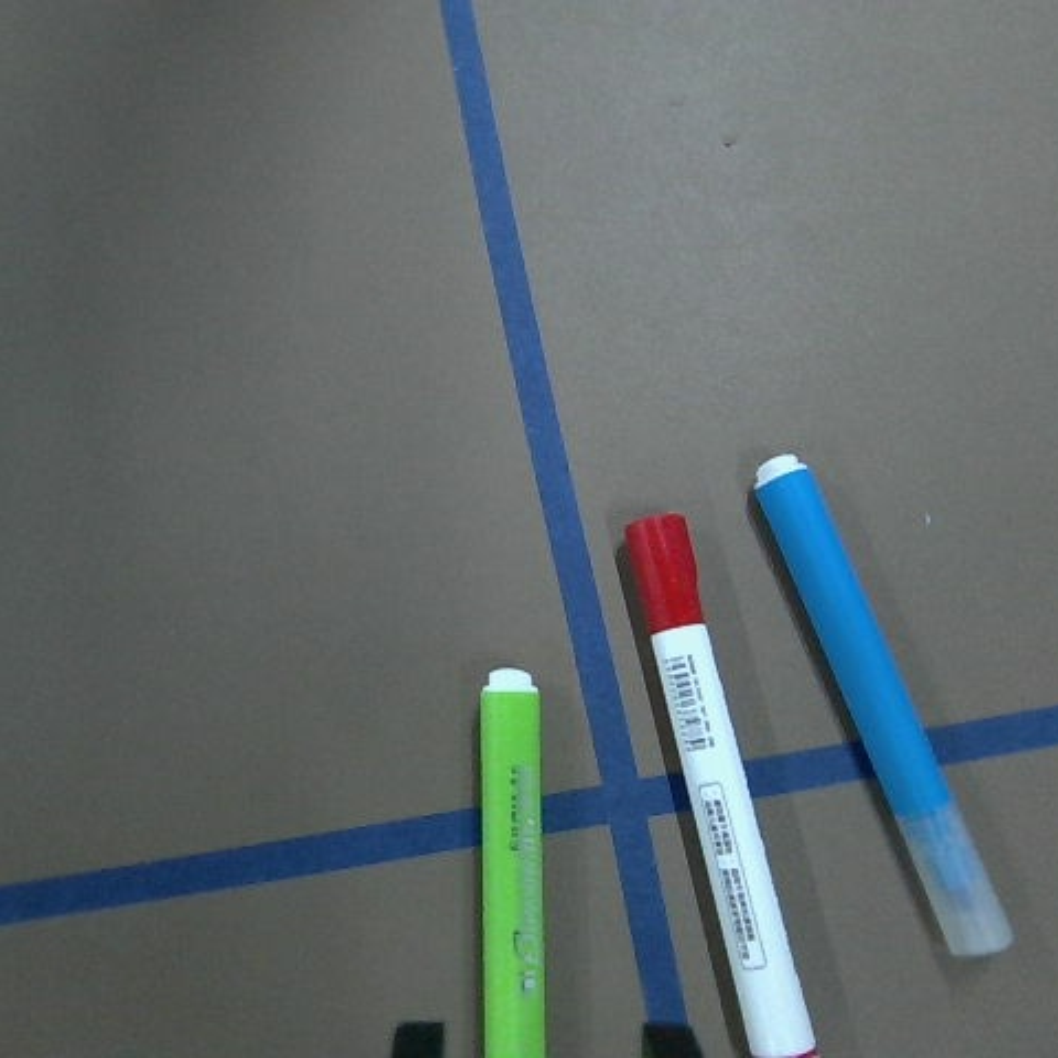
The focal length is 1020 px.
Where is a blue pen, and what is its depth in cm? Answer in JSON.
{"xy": [966, 904], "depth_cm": 24.9}
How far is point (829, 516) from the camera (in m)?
0.274
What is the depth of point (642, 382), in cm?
29.6
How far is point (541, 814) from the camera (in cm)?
27.0
